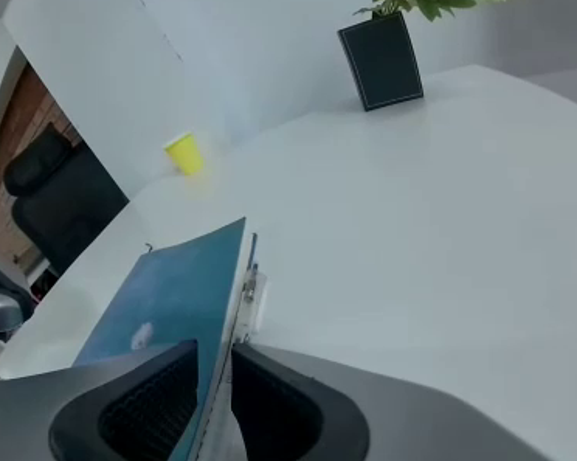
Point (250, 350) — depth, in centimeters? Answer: 9.5 centimeters.
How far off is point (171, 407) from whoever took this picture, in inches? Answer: 2.8 inches.
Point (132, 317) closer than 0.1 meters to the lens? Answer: Nope.
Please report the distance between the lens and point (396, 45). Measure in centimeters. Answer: 26.7 centimeters.
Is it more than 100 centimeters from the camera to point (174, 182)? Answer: Nope.
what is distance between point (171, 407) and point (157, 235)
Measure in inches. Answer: 10.2 inches.
